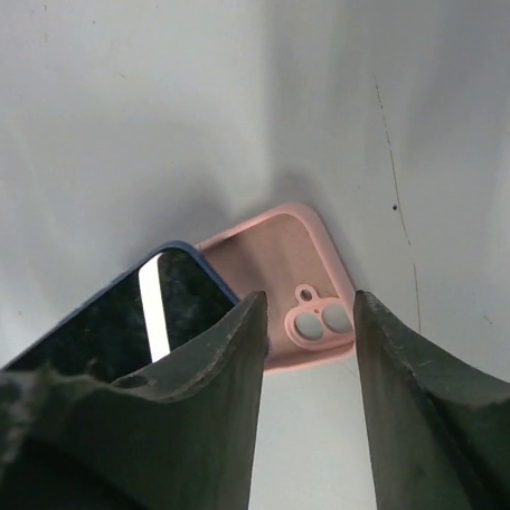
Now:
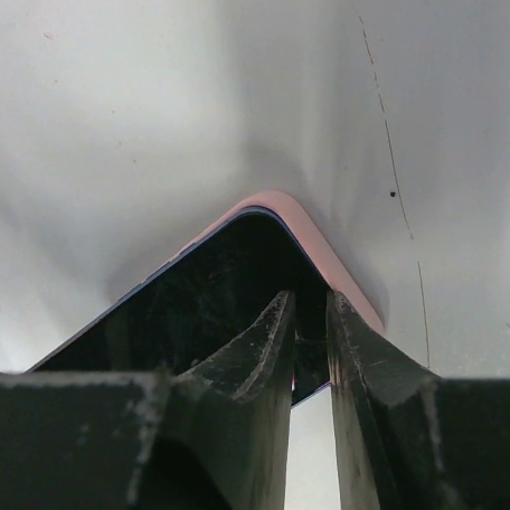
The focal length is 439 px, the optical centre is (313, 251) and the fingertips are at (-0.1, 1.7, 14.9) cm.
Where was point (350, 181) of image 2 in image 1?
[361, 197]
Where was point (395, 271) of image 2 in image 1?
[393, 270]
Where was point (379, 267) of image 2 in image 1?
[379, 266]
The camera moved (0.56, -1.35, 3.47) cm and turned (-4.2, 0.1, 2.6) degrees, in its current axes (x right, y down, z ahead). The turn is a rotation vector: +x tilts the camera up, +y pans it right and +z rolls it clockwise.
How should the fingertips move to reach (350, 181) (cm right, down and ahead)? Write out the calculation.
Match in image 1: (361, 197)
Lens distortion: small
Corrected for the turn = (361, 197) rotated by (4.2, -0.1, -2.6) degrees = (358, 162)
Parallax in y = 162 - 181 = -19 px
Pixels from centre = 162 - 251 = -89 px
Depth = (focal length * move down - pixels from centre * move ahead) / parallax = (439 * (-1.35) - (-89) * 3.47) / (-19) = (-592.65 - (-308.83)) / (-19) = -283.82 / (-19) = 14.9 cm
Right of the camera = (x - centre x) * depth / focal length = (350 - 313) * 14.9 / 439 = 1.3 cm
Down from the camera = (y - centre y) * depth / focal length = (181 - 251) * 14.9 / 439 = -2.4 cm
Offset = (right, down, depth) - fingertips = (1.3, -2.4, 14.9) - (-0.1, 1.7, 14.9) = (1.4, -4.1, 0.0) cm
Would closing now pinch that exact spot? no
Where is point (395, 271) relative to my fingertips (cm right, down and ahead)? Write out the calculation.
Match in image 1: (393, 270)
Lens distortion: small
Corrected for the turn = (393, 270) rotated by (4.2, -0.1, -2.6) degrees = (392, 234)
Parallax in y = 234 - 271 = -37 px
Pixels from centre = 234 - 251 = -17 px
Depth = (focal length * move down - pixels from centre * move ahead) / parallax = (439 * (-1.35) - (-17) * 3.47) / (-37) = (-592.65 - (-58.99)) / (-37) = -533.66 / (-37) = 14.4 cm
Right of the camera = (x - centre x) * depth / focal length = (395 - 313) * 14.4 / 439 = 2.7 cm
Down from the camera = (y - centre y) * depth / focal length = (271 - 251) * 14.4 / 439 = 0.7 cm
Offset = (right, down, depth) - fingertips = (2.7, 0.7, 14.4) - (-0.1, 1.7, 14.9) = (2.8, -1.0, -0.5) cm
Would closing now pinch that exact spot? maybe
